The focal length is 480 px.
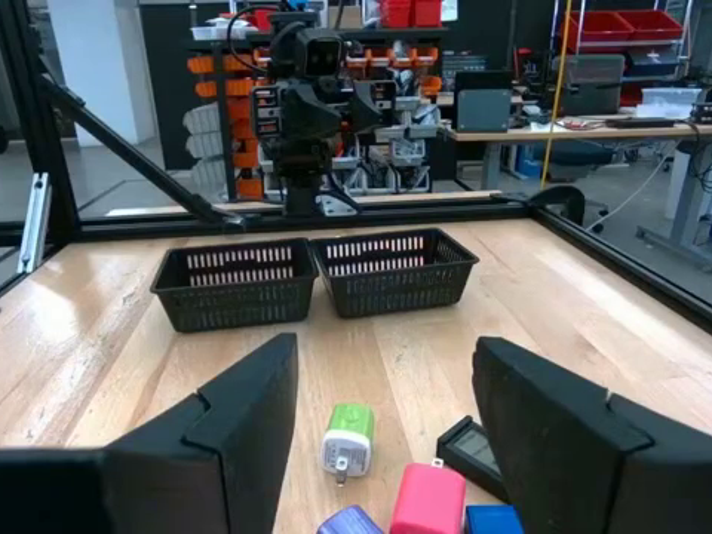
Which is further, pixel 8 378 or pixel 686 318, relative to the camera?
pixel 686 318

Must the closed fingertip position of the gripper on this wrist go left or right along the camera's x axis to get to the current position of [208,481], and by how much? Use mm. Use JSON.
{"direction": "left", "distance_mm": 23}

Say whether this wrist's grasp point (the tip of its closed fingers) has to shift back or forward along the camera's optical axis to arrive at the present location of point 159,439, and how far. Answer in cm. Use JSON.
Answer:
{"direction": "back", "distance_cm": 5.1}

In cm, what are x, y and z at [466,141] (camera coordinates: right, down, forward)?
(50.1, -57.0, 219.4)

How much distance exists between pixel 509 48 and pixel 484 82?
271.7 cm

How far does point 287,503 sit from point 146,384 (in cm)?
17.0

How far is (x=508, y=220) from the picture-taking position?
0.753m

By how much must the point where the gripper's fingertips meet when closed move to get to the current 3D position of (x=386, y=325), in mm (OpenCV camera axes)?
(22, 37, 348)

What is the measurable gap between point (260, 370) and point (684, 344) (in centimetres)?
45.5

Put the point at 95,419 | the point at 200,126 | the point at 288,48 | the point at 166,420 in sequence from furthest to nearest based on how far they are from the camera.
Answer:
the point at 200,126, the point at 288,48, the point at 95,419, the point at 166,420

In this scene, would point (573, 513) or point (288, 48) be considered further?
point (288, 48)

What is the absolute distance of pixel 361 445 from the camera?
27.7 cm

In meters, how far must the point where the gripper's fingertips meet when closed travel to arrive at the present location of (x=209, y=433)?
0.055

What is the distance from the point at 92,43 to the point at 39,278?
16.476 feet

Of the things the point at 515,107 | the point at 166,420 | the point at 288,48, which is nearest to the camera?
the point at 166,420

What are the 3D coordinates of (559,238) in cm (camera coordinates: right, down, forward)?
(28.3, -4.0, 67.3)

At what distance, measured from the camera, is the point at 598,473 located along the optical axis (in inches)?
2.46

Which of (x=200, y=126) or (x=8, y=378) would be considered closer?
(x=8, y=378)

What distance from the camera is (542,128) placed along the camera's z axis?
2.250 m

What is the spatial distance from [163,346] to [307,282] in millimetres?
142

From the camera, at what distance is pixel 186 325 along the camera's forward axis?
0.441 metres

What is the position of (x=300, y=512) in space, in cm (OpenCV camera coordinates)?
(-3.1, 13.7, 26.3)

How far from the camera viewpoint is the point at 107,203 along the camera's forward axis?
351.6 centimetres

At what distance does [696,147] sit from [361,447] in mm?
2989

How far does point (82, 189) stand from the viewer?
391.5 cm

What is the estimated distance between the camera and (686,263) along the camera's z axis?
2629 millimetres

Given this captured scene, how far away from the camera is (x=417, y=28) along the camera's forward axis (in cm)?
208.0
